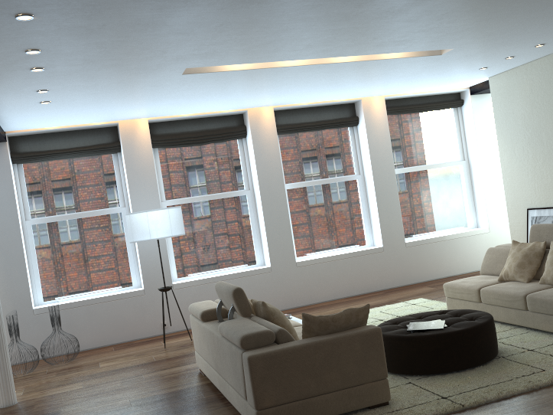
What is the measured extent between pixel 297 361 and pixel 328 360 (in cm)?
23

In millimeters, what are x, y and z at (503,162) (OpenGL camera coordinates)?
(3405, 672, -9992)

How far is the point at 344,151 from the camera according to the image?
10.8m

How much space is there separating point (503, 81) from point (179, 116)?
4.72 meters

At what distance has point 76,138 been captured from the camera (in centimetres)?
963

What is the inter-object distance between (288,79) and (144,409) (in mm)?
4042

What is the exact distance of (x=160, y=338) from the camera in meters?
9.35

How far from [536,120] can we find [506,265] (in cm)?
287

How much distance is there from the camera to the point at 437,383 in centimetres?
518

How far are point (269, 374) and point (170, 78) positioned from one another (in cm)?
359

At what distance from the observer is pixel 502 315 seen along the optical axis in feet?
22.2

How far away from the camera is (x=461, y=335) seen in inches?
211

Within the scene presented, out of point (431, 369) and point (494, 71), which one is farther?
point (494, 71)

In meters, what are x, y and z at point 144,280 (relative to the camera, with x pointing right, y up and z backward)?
(-1.82, -1.01, -9.53)

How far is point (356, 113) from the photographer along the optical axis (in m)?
10.8

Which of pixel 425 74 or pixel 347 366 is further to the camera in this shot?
pixel 425 74

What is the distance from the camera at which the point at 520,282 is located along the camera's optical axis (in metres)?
6.95

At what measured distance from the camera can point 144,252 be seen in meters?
9.54

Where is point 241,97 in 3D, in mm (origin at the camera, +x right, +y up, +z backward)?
(-449, 1414, -8798)

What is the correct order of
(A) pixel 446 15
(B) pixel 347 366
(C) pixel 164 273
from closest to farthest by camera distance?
(B) pixel 347 366 < (A) pixel 446 15 < (C) pixel 164 273

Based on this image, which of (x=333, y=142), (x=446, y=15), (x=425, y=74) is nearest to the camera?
(x=446, y=15)

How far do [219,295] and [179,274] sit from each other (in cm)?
395

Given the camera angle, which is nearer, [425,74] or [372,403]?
[372,403]
